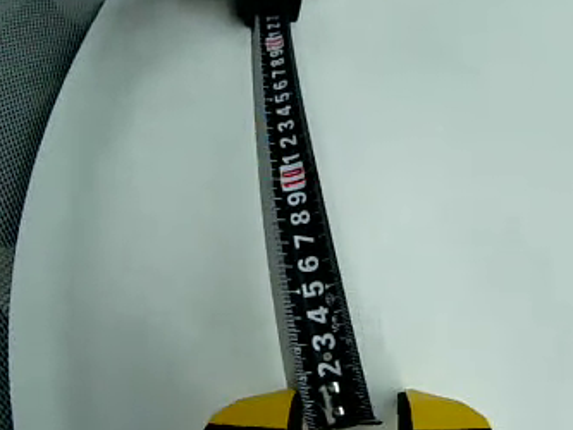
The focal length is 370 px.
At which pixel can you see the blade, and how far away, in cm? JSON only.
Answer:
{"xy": [296, 207], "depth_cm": 15.4}

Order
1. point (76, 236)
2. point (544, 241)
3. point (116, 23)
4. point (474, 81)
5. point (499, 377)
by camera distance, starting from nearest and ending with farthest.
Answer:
point (499, 377)
point (544, 241)
point (76, 236)
point (474, 81)
point (116, 23)

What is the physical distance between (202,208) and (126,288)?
0.167ft

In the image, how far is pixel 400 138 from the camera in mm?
174

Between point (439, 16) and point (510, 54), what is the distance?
0.193ft

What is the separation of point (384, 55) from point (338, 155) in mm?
82

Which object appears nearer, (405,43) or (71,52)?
(405,43)

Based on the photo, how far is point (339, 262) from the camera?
0.149m

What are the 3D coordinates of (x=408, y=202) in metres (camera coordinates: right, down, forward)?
(0.055, -0.006, 0.159)

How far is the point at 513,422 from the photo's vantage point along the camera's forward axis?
111 mm

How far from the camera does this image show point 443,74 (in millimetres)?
192

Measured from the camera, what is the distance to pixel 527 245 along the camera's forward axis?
14.4cm

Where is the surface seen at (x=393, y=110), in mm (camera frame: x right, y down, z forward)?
(55, -56, 182)

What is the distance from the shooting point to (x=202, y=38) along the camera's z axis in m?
0.222

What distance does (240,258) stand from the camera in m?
0.154

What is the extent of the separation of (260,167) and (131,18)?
0.644 ft

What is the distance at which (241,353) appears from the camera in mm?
137

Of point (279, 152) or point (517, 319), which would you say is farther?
point (279, 152)
